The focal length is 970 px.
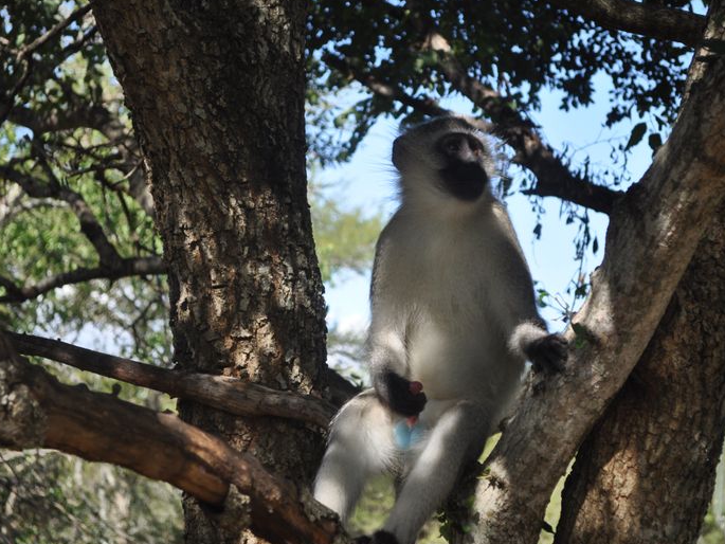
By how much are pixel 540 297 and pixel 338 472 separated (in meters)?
1.10

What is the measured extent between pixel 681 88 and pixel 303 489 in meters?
3.37

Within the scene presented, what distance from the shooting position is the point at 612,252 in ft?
9.15

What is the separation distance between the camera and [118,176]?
338 inches

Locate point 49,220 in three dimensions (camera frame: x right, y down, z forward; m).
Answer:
(-3.59, -0.59, 11.15)

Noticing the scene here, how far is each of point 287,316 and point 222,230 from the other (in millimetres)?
379

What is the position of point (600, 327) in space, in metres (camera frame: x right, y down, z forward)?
(0.69, 0.16, 2.79)

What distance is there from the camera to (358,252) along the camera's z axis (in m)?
24.5

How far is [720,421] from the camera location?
2.95m

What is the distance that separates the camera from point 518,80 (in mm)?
5347

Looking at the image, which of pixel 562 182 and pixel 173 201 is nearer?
pixel 173 201

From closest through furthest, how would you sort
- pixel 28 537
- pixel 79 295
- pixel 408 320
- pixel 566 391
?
pixel 566 391 < pixel 408 320 < pixel 28 537 < pixel 79 295

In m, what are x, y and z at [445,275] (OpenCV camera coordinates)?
(0.35, 0.02, 4.10)

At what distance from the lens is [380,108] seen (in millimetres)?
5564

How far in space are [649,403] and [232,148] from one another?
1.62 m

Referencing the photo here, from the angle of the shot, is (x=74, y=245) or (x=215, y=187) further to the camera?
(x=74, y=245)

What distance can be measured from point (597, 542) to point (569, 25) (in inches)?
122

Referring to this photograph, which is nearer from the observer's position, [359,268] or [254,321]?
[254,321]

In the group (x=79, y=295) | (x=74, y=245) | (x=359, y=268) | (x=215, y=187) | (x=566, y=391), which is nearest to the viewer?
(x=566, y=391)

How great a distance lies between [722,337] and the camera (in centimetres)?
292

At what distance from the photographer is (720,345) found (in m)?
2.92

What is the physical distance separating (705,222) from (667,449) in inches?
28.2

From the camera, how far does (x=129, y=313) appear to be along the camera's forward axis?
11.2 m
